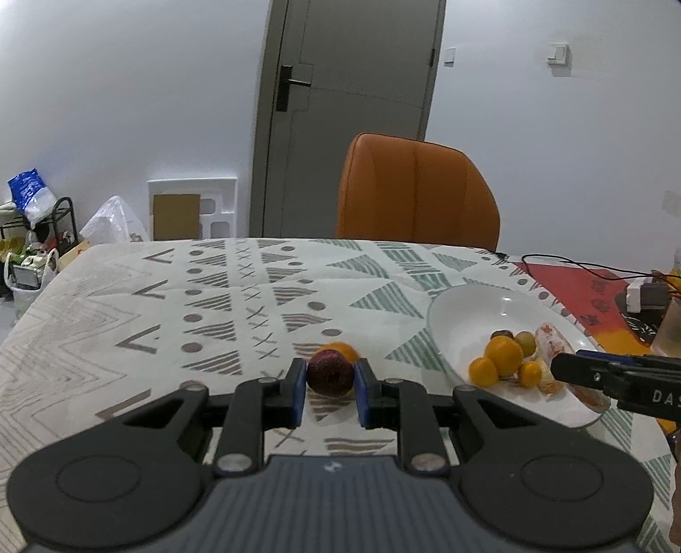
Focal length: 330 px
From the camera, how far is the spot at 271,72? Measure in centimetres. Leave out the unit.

129.7

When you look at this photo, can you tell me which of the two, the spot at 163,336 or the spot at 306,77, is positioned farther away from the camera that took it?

spot at 306,77

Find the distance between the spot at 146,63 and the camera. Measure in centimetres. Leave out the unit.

109.2

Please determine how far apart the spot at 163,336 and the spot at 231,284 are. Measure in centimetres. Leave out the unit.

11.0

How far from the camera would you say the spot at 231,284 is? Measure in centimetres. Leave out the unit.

35.0

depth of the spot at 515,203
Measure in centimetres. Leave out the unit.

109.5

